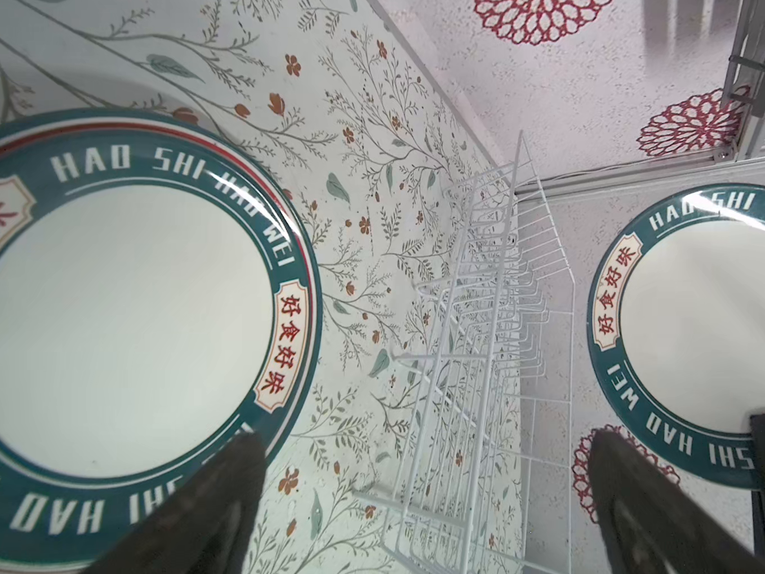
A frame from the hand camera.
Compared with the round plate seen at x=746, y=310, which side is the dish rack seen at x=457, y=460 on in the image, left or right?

Left

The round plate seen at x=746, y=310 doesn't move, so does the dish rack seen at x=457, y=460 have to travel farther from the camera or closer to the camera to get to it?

Closer

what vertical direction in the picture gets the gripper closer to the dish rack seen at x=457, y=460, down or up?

Down

